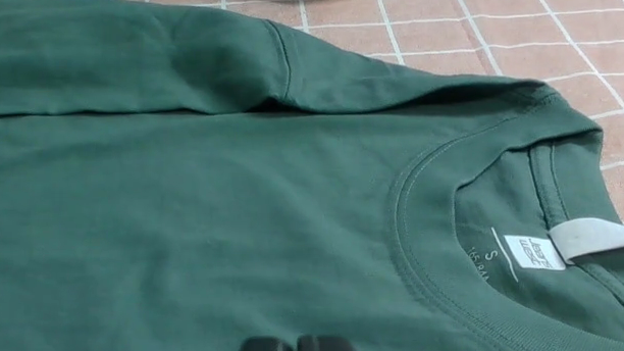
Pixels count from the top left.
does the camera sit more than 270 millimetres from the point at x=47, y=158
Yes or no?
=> Yes.
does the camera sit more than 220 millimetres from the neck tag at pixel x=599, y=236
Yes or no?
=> Yes.
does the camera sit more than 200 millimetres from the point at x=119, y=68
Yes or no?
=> Yes.
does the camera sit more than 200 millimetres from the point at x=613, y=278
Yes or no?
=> Yes.
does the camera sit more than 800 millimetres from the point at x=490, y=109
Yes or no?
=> No.
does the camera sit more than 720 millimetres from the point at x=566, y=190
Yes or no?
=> No.
